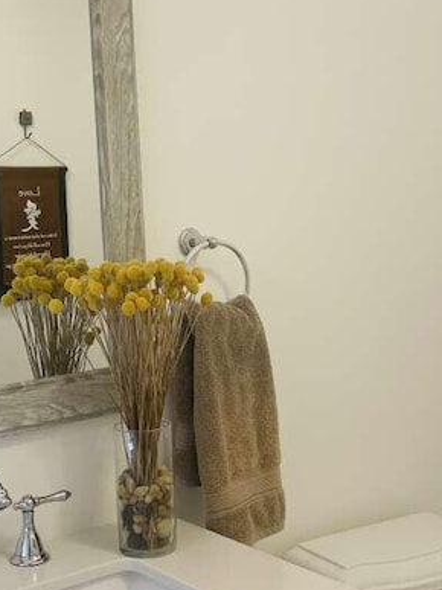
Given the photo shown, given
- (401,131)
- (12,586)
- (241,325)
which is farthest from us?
(401,131)

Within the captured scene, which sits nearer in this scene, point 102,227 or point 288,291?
point 102,227

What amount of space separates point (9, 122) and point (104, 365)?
0.45m

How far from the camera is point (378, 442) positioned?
2224mm

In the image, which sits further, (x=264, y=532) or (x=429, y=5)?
(x=429, y=5)

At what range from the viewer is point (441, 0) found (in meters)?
2.30

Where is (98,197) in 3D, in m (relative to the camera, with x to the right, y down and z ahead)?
(-0.21, -0.17, 1.72)

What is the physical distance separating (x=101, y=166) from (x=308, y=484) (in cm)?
81

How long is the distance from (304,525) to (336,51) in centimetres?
99

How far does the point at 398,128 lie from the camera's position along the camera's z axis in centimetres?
224

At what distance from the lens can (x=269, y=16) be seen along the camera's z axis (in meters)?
1.97

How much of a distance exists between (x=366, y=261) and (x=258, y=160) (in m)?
0.38

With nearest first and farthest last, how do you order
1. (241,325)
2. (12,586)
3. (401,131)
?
(12,586) < (241,325) < (401,131)

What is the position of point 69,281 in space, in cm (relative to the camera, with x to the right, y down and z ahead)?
(-24, -2, 156)

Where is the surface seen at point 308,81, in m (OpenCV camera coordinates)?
(0.18, -0.44, 2.05)

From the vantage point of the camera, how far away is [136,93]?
1.76 meters

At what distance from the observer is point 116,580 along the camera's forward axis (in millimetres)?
1581

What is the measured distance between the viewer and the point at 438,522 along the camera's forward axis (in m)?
2.16

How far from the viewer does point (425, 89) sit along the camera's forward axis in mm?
2290

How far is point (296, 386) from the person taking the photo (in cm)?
206

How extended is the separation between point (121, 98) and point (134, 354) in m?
0.46

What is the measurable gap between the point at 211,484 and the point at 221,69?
78 centimetres
